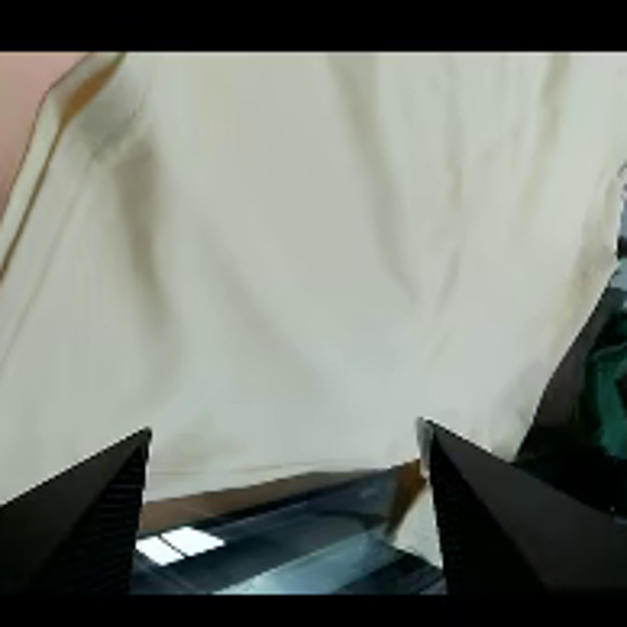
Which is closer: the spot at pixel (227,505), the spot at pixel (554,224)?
spot at pixel (227,505)

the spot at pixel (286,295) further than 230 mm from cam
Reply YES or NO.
YES

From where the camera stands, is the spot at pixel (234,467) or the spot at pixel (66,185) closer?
spot at pixel (66,185)

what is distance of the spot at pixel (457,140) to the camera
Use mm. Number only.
435

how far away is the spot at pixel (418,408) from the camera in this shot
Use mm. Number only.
526

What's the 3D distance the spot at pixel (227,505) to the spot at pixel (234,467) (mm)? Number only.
25

